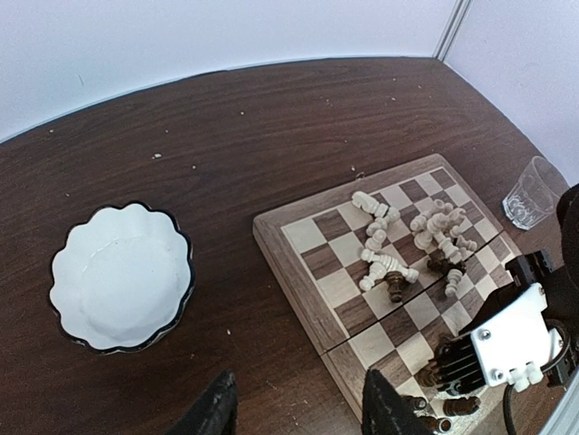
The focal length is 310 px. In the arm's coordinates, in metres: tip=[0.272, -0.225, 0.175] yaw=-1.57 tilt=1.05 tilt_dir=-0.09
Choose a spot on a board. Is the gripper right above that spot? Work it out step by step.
Board: at (310, 239)
Spot straight below the gripper: (269, 402)
Gap right in the image ≈ 0.030 m
Gap up in the image ≈ 0.146 m
Image right, in the arm's axes = (cos(yaw), sin(yaw)) = (cos(-1.57), sin(-1.57)) = (0.001, -1.000)
Image up, in the arm's axes = (-sin(yaw), cos(yaw)) = (1.000, 0.001)
Move = gap right * image right + gap up * image up = 0.030 * (0.001, -1.000) + 0.146 * (1.000, 0.001) = (0.146, -0.030) m
Target = tip + move = (0.272, -0.225) + (0.146, -0.030) = (0.418, -0.255) m
Distance to move = sqrt(0.146^2 + (-0.030)^2) = 0.149 m
Lined up (within 0.02 m)? 0.149 >= 0.02, so no
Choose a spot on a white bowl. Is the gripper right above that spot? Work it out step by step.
White bowl: at (123, 272)
Spot straight below the gripper: (269, 402)
Gap right in the image ≈ -0.146 m
Gap up in the image ≈ 0.099 m
Image right, in the arm's axes = (cos(yaw), sin(yaw)) = (cos(-1.57), sin(-1.57)) = (0.001, -1.000)
Image up, in the arm's axes = (-sin(yaw), cos(yaw)) = (1.000, 0.001)
Move = gap right * image right + gap up * image up = -0.146 * (0.001, -1.000) + 0.099 * (1.000, 0.001) = (0.099, 0.146) m
Target = tip + move = (0.272, -0.225) + (0.099, 0.146) = (0.371, -0.079) m
Distance to move = sqrt(0.099^2 + 0.146^2) = 0.176 m
Lined up (within 0.02 m)? 0.176 >= 0.02, so no
